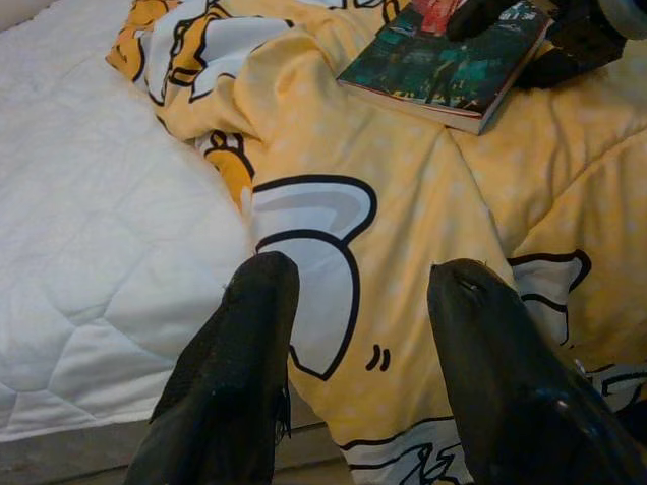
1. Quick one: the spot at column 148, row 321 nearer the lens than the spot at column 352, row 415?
No.
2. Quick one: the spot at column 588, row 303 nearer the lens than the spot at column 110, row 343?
Yes.
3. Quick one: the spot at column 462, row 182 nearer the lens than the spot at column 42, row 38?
Yes.
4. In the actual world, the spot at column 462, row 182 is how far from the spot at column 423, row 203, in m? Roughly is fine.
My estimate is 0.03 m.
